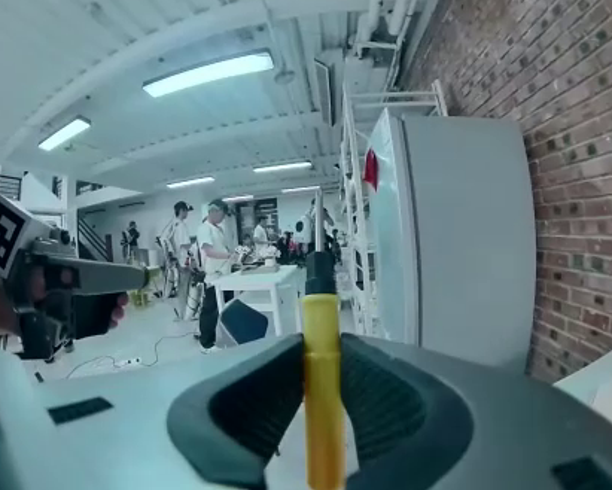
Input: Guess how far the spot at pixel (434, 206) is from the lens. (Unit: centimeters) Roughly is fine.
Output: Roughly 63 centimeters from the viewpoint.
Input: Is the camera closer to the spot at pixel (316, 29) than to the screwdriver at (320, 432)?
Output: No
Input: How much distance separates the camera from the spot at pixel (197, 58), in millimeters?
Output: Around 1663 millimeters.
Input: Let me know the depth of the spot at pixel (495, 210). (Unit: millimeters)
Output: It's roughly 603 millimeters from the lens.
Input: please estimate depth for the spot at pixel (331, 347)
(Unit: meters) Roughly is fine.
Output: 0.11 meters, roughly.
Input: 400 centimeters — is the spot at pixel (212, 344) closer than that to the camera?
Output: Yes
